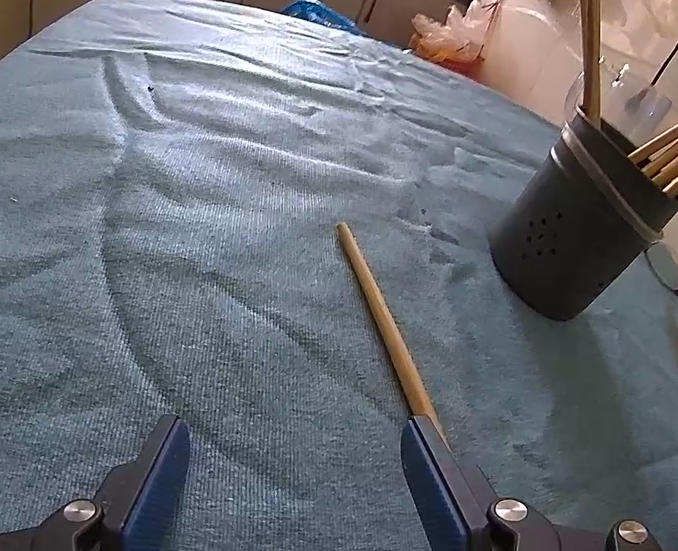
In camera coordinates, the surface at 300,208 has a depth of 0.209 m.
Taking depth into account, the surface at 208,514 and the surface at 74,229 are 0.120 m apart.
The camera sees the surface at 418,527 at a depth of 0.125 m.
